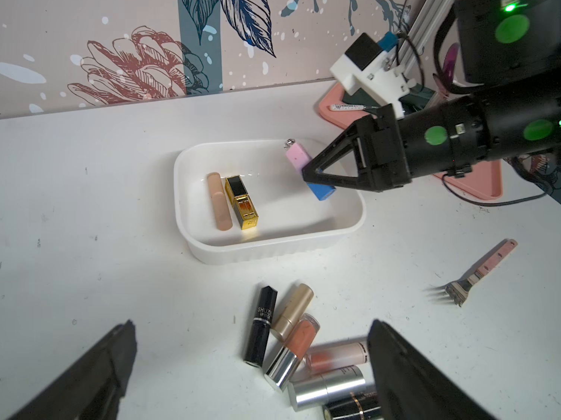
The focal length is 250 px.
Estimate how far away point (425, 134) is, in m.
0.20
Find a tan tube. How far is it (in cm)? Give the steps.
Position in the image: (223, 216)
Endpoints: (213, 172), (225, 230)
Apparent size = sqrt((225 - 213)^2 + (230 - 172)^2) = 59 px
Actual size ≈ 8.9 cm
Distance = focal length * actual size / apparent size = 250 * 8.9 / 59 = 37.7 cm
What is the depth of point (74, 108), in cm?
49.9
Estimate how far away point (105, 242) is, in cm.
32.2
